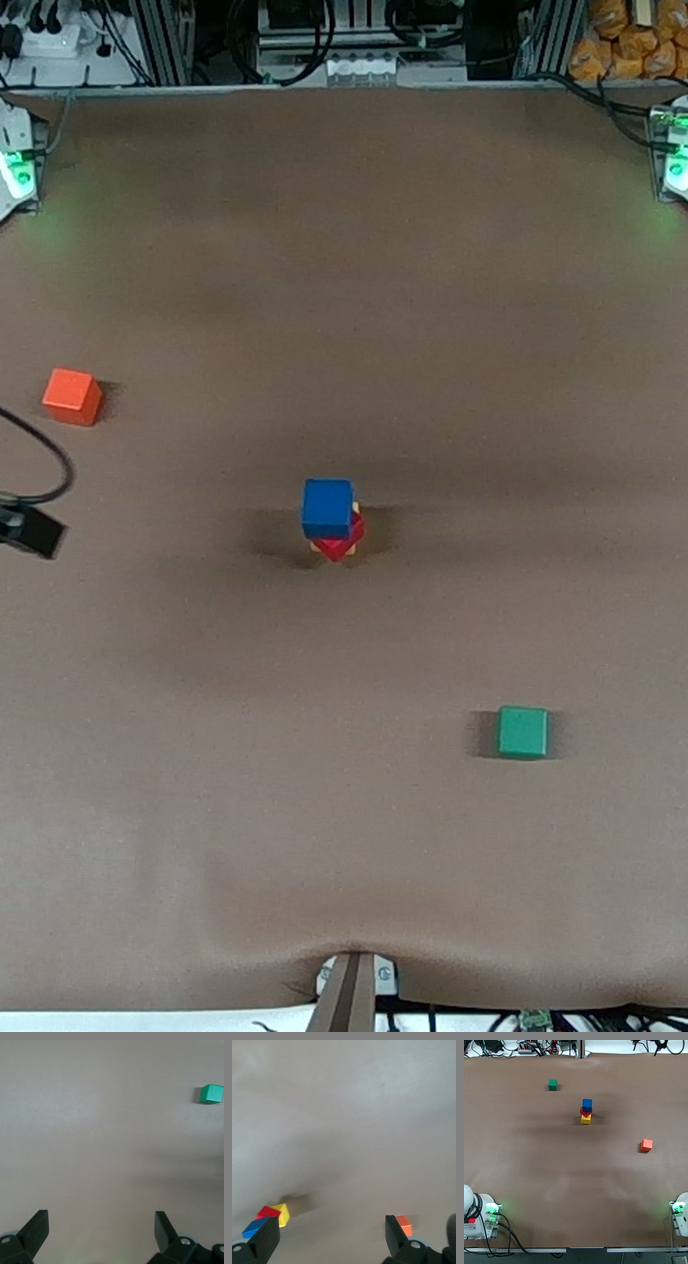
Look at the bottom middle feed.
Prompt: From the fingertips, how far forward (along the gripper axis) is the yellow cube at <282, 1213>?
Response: 33.7 centimeters

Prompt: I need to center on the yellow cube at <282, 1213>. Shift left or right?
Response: left

